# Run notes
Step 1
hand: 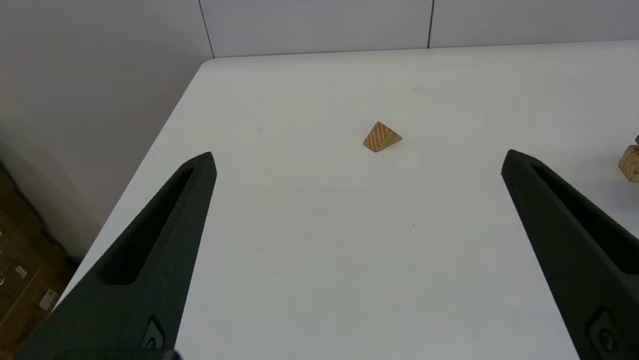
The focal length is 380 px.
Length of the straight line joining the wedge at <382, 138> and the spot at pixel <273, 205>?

159mm

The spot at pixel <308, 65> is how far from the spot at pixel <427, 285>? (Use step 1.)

463mm

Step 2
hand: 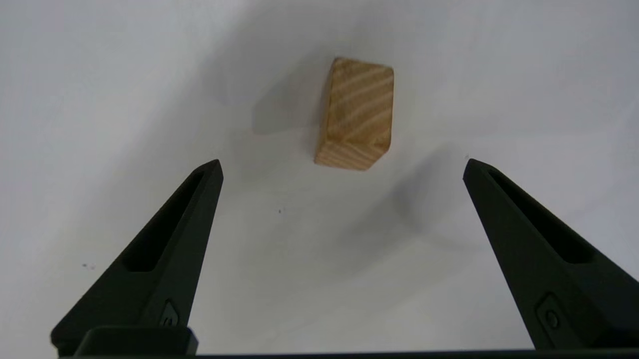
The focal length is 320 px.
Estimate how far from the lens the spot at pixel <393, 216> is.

170mm

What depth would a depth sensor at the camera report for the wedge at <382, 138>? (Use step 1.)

466mm

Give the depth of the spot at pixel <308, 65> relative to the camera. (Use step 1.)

666mm

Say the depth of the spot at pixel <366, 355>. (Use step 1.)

280mm

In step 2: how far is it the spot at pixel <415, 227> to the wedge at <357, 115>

81mm

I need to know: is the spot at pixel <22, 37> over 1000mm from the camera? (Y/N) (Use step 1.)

N

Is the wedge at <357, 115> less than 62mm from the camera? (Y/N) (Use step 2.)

N

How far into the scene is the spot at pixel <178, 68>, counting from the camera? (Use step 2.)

129mm

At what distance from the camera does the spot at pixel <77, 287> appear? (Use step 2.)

191mm

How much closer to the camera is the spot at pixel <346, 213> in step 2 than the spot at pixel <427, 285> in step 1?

152mm

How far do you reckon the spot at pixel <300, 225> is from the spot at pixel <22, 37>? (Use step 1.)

684mm

